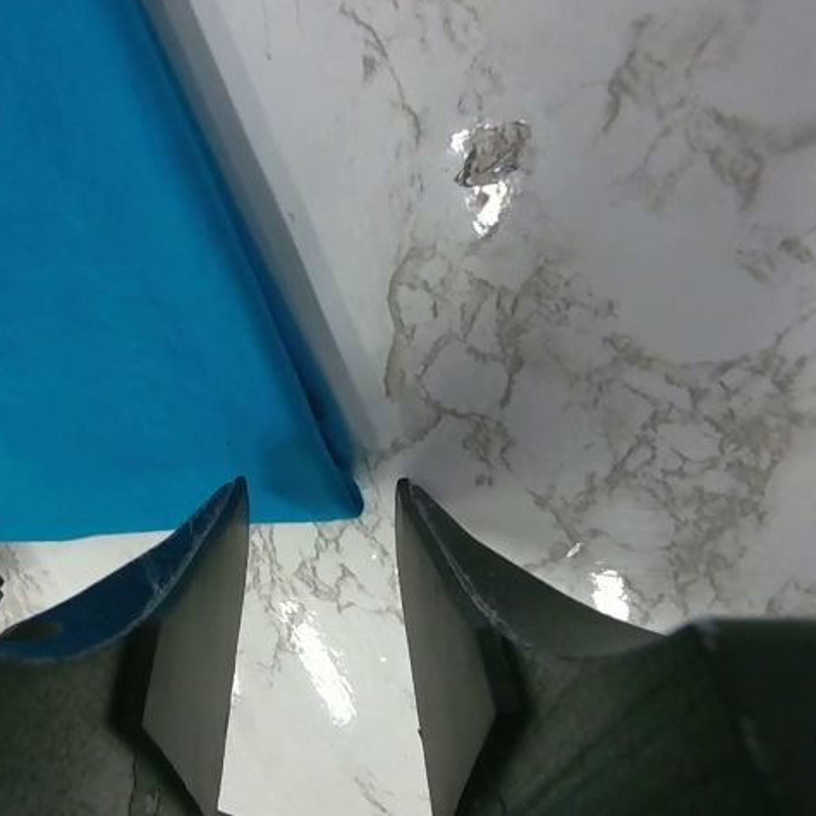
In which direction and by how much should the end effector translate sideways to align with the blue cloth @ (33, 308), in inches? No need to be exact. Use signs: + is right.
-3
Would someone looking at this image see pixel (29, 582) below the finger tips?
yes
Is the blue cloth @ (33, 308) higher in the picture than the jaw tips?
yes
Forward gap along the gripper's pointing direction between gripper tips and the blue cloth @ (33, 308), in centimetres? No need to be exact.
5
